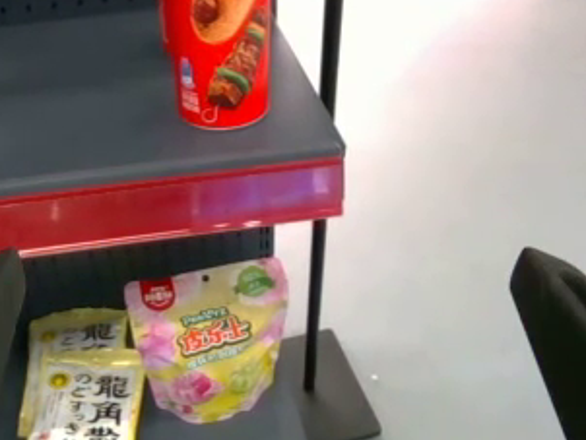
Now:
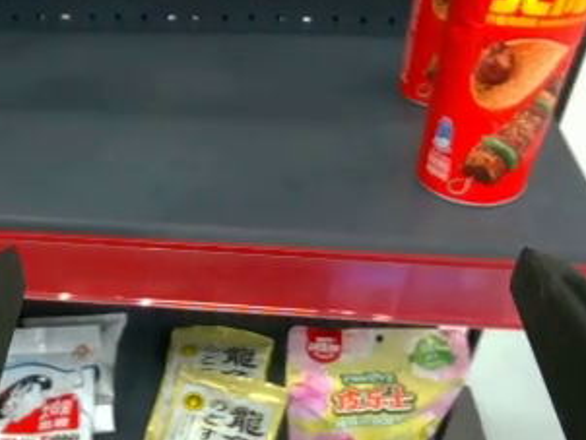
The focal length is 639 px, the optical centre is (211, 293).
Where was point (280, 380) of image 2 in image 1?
[131, 339]
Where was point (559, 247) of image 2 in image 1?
[294, 149]
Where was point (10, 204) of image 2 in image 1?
out of view
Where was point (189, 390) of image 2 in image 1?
[53, 371]
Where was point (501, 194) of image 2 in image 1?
[247, 117]
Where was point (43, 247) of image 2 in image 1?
out of view
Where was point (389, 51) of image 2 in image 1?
[156, 20]
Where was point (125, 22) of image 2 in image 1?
out of view
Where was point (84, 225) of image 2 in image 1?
out of view
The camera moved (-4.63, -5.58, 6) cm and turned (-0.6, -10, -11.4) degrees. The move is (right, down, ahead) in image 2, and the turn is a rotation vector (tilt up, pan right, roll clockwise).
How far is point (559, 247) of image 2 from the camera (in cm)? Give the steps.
Match in image 1: (294, 149)
Lens distortion: small
Without the rotation = (294, 149) rotated by (0.6, 10, 11.4) degrees = (440, 167)
Parallax in x = 440 - 559 = -119 px
Pixels from centre = 440 - 211 = 229 px
Depth = (focal length · move right - pixels from centre · move ahead) / parallax = (639 · (-4.63) - 229 · 6) / (-119) = (-2958.57 - 1374) / (-119) = -4332.57 / (-119) = 36.4 cm
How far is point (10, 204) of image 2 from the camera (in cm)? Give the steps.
Match in image 1: out of view, so can't triangulate
Estimated depth ≈ 39.5 cm
